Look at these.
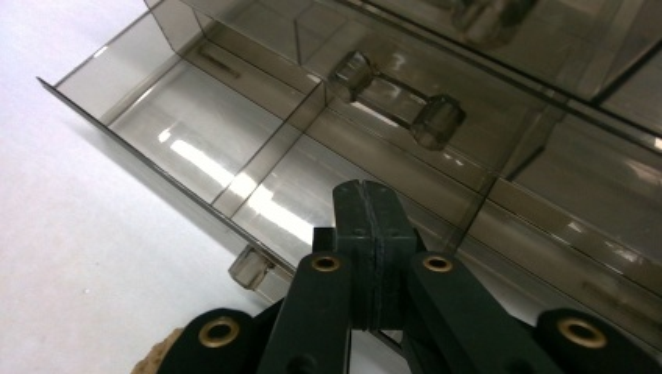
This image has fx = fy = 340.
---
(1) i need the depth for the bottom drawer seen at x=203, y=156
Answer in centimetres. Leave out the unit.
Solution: 14.2
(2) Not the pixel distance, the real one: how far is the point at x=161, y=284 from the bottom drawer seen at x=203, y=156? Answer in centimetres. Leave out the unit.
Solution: 5.3
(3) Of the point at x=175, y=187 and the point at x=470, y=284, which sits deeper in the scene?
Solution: point at x=175, y=187
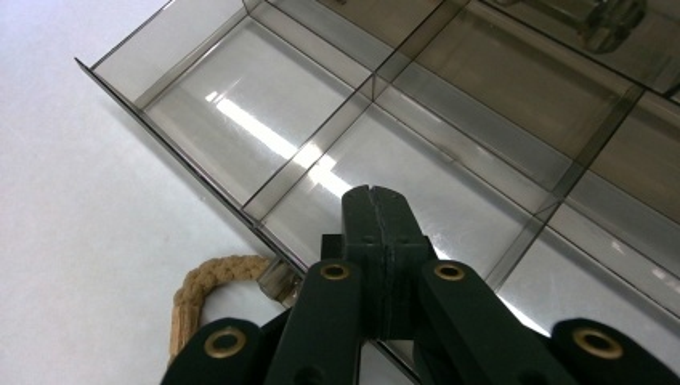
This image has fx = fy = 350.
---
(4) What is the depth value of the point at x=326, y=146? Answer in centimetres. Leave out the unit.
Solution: 13.4
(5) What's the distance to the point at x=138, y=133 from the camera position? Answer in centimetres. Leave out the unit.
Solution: 14.1
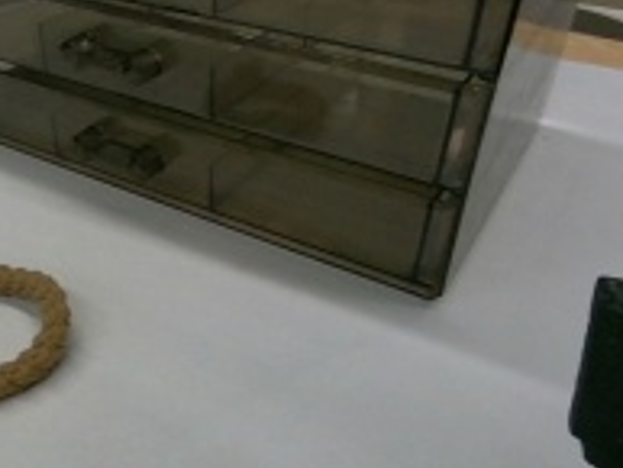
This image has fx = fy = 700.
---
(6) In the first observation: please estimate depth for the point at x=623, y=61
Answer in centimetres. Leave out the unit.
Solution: 5.4
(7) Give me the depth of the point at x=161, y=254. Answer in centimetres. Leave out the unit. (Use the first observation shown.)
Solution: 12.5
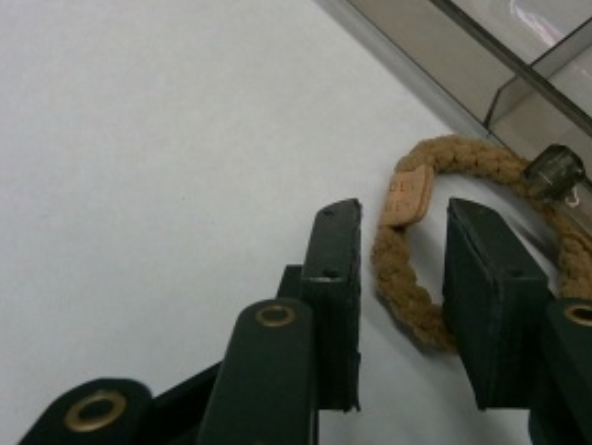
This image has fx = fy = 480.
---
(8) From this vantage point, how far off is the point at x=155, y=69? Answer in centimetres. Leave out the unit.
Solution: 14.9
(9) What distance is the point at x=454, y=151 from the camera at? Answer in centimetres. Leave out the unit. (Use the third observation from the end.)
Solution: 13.0
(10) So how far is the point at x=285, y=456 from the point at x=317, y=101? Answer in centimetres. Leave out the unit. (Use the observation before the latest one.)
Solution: 9.8
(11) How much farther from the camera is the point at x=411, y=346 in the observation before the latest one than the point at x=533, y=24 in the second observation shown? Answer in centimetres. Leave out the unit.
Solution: 10.6
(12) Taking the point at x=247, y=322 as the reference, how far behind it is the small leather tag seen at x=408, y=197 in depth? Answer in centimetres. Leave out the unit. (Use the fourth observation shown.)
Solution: 3.0
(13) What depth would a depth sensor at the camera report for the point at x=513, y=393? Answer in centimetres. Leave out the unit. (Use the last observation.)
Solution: 6.8
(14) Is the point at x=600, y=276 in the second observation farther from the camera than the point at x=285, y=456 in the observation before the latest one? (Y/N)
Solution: N
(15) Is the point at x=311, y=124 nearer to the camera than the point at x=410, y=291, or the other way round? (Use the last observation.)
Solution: point at x=410, y=291
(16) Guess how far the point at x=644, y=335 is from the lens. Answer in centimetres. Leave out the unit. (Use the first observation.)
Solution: 10.7
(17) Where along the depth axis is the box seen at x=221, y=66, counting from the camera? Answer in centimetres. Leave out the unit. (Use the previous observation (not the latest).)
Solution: 21.1
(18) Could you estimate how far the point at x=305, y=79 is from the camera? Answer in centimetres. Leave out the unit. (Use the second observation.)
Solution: 14.5
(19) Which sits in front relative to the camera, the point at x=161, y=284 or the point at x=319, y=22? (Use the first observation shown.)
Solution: point at x=319, y=22
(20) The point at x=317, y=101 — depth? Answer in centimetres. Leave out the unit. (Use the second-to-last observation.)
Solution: 20.3
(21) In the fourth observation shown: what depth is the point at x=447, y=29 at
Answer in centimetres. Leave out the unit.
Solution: 11.0
